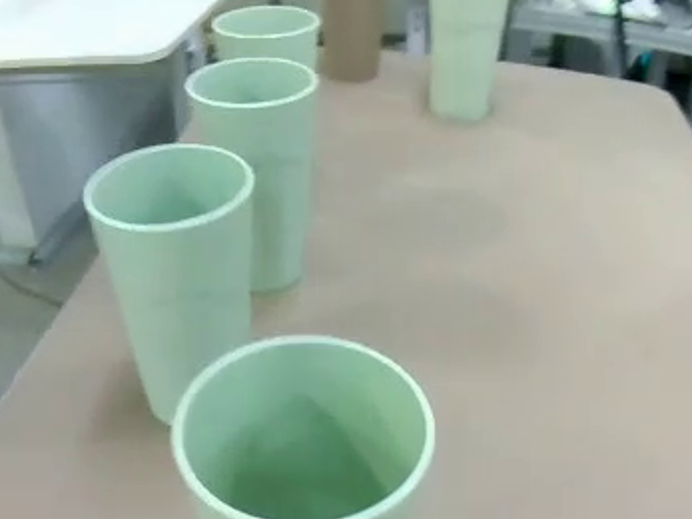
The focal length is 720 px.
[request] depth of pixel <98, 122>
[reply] Looks like 2496 millimetres.
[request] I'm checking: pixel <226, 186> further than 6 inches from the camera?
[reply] yes
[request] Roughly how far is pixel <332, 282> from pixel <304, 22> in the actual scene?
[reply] About 232 millimetres, straight-line.
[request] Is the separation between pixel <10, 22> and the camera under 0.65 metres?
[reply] no
